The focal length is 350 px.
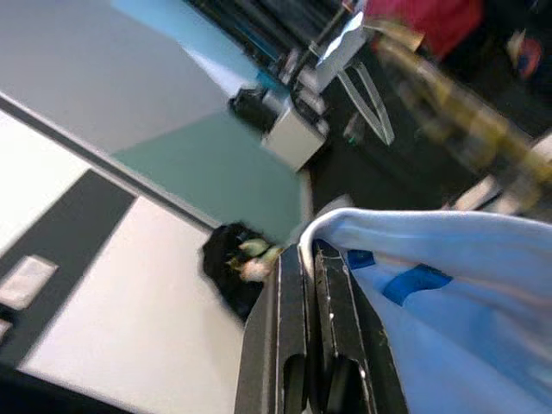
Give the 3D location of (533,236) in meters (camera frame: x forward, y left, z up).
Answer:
(0.091, -0.066, -0.008)

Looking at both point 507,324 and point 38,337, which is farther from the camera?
point 38,337

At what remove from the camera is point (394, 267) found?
0.109m

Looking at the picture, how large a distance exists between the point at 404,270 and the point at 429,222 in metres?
0.019

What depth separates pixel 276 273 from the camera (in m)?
0.085

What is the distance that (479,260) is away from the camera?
0.102 metres

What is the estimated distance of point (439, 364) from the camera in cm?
11.4

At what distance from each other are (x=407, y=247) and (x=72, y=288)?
1.092m

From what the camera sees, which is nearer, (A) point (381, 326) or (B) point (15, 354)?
(A) point (381, 326)

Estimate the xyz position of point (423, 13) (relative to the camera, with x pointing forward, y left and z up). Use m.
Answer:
(0.882, -0.363, 0.487)

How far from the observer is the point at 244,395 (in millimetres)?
63

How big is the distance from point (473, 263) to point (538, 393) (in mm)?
57

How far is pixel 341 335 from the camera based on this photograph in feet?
0.225

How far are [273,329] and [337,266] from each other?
2.3 centimetres

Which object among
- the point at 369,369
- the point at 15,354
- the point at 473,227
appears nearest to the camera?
the point at 369,369

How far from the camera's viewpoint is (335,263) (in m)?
0.086

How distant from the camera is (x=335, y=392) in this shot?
2.59 inches

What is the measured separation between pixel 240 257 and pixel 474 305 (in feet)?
3.563

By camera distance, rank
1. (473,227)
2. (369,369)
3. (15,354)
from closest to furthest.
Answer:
(369,369) < (473,227) < (15,354)

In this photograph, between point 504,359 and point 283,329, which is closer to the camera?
point 283,329

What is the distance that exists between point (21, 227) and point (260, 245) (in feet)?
2.275

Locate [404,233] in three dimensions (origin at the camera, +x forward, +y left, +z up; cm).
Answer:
(10.0, -3.5, -0.8)

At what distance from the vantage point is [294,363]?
0.217 ft
